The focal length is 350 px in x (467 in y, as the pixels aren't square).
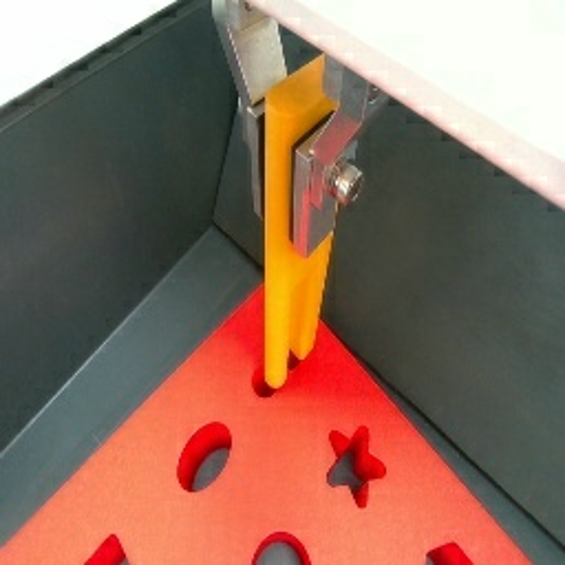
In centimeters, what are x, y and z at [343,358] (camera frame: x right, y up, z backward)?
(4.8, -4.1, -24.5)

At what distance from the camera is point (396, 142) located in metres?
0.266

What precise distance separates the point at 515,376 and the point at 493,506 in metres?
0.076

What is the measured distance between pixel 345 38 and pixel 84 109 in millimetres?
224

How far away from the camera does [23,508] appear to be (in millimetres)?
244

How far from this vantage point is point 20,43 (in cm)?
41.1

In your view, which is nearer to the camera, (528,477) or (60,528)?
(60,528)

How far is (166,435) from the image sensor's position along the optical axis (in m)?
0.219

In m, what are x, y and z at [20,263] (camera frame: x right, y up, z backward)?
(-0.176, 0.010, -0.235)

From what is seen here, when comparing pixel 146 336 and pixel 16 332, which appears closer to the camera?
pixel 16 332

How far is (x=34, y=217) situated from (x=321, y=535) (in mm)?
241

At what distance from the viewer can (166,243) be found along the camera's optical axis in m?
0.323

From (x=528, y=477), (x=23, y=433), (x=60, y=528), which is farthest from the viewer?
(x=23, y=433)

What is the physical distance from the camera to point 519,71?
6.1 cm

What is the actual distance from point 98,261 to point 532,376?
1.081 feet

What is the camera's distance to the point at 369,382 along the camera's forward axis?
23.8 centimetres

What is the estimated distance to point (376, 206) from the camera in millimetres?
278

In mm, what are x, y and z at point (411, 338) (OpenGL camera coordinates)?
(108, -34, -272)

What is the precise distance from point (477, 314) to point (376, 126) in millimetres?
131

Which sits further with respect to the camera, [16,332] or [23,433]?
[23,433]

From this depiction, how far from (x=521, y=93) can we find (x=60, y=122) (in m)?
0.257

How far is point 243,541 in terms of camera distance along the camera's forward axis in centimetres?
19.5

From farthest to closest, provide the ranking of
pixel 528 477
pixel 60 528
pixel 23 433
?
pixel 23 433 → pixel 528 477 → pixel 60 528
